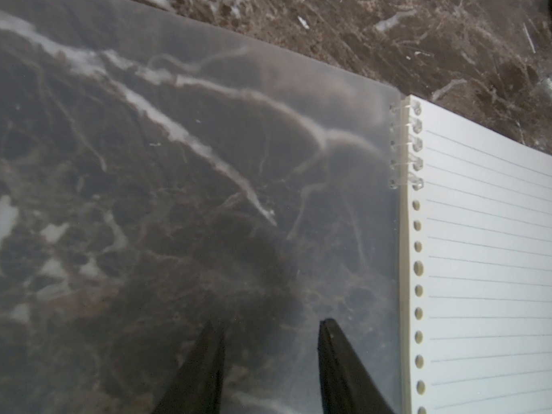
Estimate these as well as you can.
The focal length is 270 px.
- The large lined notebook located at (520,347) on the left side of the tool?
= no
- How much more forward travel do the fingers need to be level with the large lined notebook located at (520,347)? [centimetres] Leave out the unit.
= 3.7
